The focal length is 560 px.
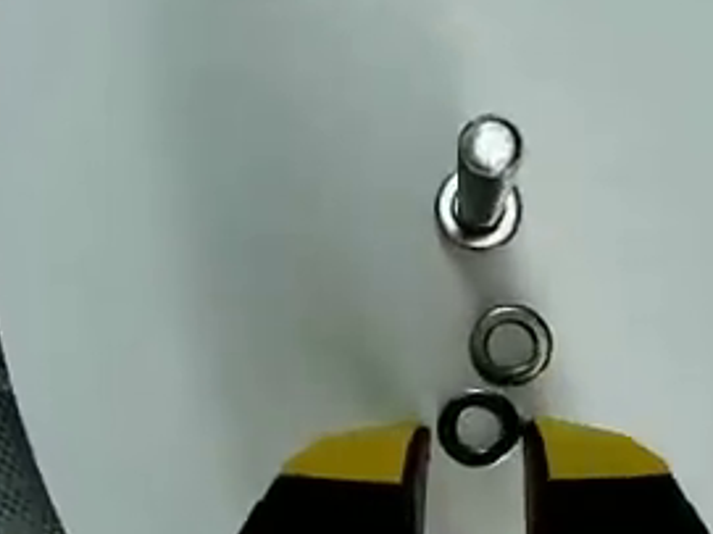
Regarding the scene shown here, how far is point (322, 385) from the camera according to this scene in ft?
0.457

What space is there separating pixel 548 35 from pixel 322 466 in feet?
0.394

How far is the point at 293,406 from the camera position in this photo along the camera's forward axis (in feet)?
0.460

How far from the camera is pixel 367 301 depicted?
13.8 cm

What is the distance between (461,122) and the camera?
13.7 cm

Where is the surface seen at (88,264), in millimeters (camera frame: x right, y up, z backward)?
(-81, -2, -154)

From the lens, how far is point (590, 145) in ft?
0.427

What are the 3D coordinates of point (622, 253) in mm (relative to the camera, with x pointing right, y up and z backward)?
(66, 2, -127)

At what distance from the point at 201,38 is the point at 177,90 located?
0.017 m

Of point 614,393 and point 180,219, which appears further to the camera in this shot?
point 180,219

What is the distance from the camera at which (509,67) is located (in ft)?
0.443

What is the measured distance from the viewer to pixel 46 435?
0.154 meters

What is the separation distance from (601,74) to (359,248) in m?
0.079

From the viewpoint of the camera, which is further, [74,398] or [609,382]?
[74,398]

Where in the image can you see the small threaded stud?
(482, 180)

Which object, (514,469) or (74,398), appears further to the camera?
(74,398)

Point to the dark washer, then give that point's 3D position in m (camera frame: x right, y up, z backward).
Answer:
(477, 430), at (0.029, -0.041, -0.131)

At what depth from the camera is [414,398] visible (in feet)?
0.442

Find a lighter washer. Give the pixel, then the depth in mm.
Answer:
[514, 340], 131 mm

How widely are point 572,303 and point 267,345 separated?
78 millimetres
